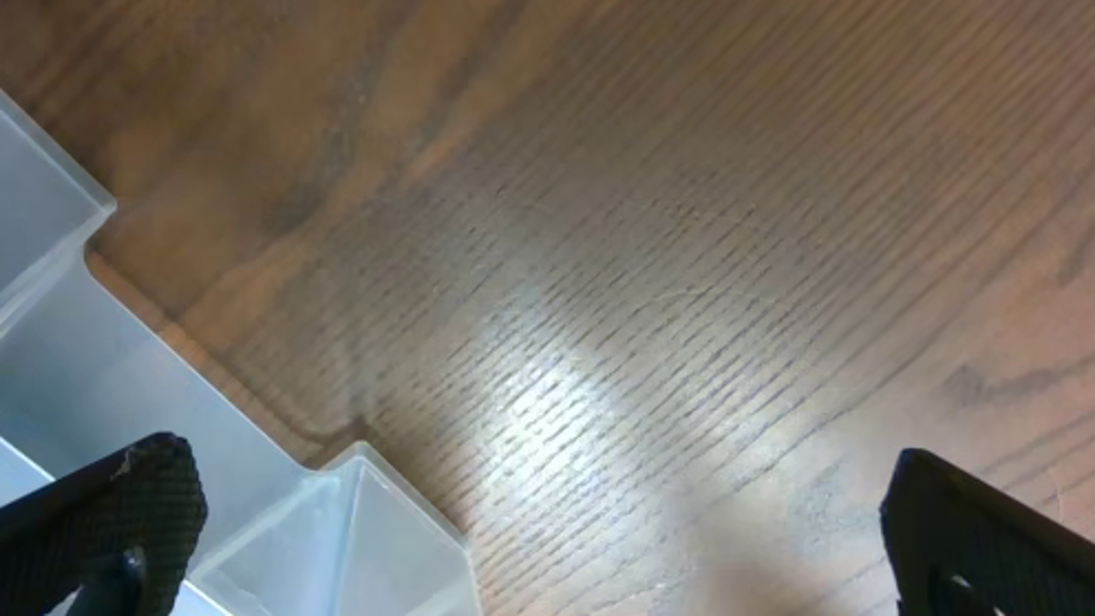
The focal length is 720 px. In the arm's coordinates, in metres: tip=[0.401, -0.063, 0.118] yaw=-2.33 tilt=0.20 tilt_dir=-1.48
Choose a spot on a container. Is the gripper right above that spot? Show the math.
Container: pixel (5, 376)
Spot straight below the gripper: (477, 241)
Error right in the image ≈ -0.142 m
Error up in the image ≈ -0.038 m
Image right, in the arm's axes = (cos(yaw), sin(yaw)) = (cos(-2.33), sin(-2.33)) = (-0.688, -0.725)
Image up, in the arm's axes = (-sin(yaw), cos(yaw)) = (0.725, -0.688)
Move = error right · image right + error up · image up = -0.142 · (-0.688, -0.725) + (-0.038) · (0.725, -0.688) = (0.070, 0.129) m
New position = tip + move = (0.401, -0.063) + (0.070, 0.129) = (0.471, 0.066) m
Distance to move = √(0.070² + 0.129²) = 0.147 m
Lined up (within 0.02 m)? 0.147 ≥ 0.02, so no
